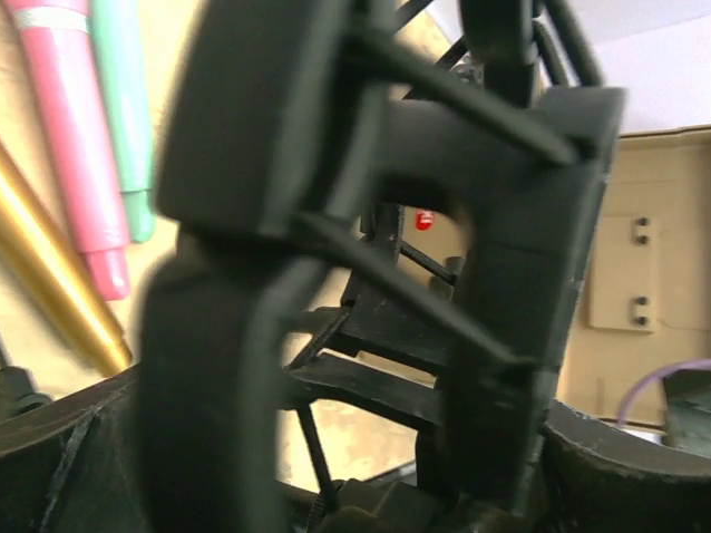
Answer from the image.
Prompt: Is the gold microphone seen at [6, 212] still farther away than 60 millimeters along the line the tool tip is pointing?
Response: yes

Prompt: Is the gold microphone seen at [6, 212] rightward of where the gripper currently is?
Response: no

